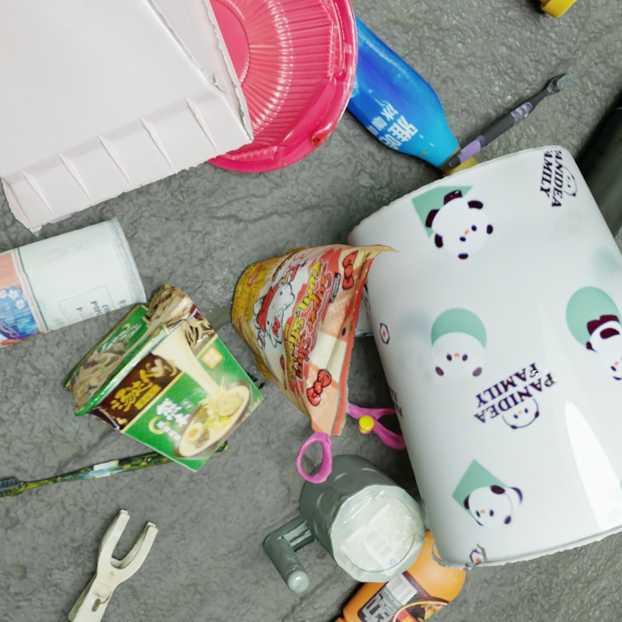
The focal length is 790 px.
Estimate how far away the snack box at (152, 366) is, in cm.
61.7
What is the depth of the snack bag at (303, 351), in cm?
59.1
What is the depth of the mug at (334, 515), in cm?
65.9
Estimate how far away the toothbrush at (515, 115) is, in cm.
70.9
